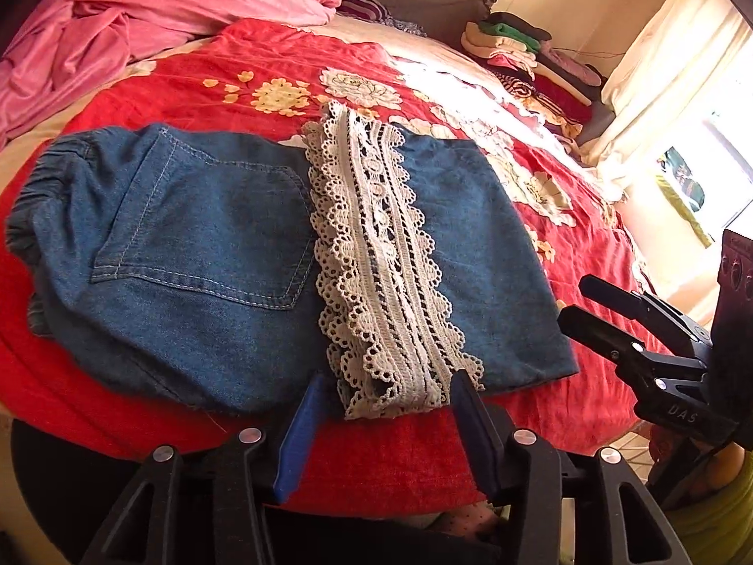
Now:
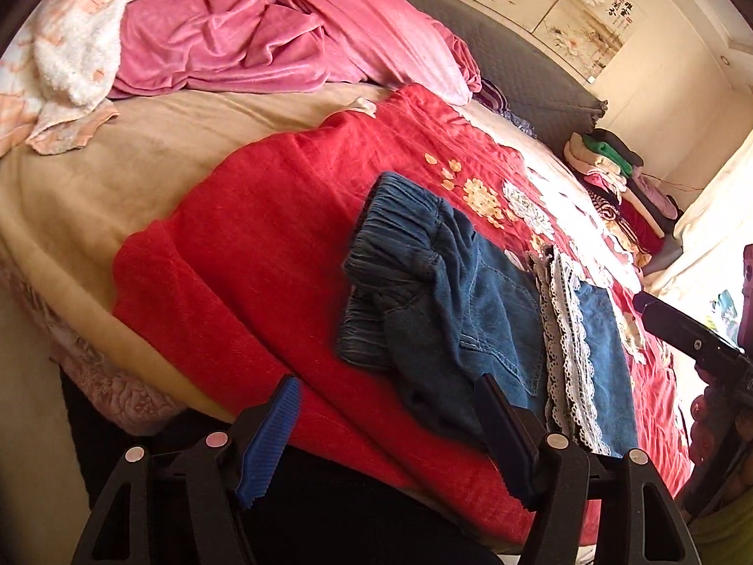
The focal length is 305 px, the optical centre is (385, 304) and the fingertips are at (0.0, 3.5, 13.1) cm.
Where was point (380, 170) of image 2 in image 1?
[138, 122]
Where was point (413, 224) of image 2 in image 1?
[45, 181]
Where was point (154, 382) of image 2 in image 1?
out of view
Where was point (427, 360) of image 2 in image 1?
[55, 314]
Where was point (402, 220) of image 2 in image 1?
[35, 184]
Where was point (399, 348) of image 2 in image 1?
[45, 310]
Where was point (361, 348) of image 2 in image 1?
[37, 320]
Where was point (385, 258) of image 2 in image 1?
[14, 232]
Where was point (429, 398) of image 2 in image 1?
[76, 356]
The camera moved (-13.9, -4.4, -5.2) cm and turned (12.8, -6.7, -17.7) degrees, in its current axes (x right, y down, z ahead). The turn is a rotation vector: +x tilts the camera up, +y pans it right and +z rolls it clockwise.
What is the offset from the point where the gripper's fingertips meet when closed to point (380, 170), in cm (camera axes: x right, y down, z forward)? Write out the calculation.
Match in image 1: (138, 122)
Lens distortion: too large to triangulate
Depth: about 27.9 cm
Right of the camera: about -0.5 cm
Down from the camera: about -13.1 cm
Offset = (right, down, depth) - fingertips = (-0.5, -13.1, 27.9) - (0.0, 3.5, 13.1) = (-0.5, -16.6, 14.8) cm
Would closing now pinch that exact spot? no
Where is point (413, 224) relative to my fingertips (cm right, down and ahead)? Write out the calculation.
Match in image 1: (45, 181)
Lens distortion: too large to triangulate
Depth: about 14.6 cm
Right of the camera = (x - centre x) * depth / focal length = (413 - 385) * 14.6 / 305 = 1.3 cm
Down from the camera = (y - centre y) * depth / focal length = (224 - 304) * 14.6 / 305 = -3.8 cm
Offset = (right, down, depth) - fingertips = (1.3, -3.8, 14.6) - (0.0, 3.5, 13.1) = (1.3, -7.3, 1.5) cm
Would closing now pinch that exact spot? no
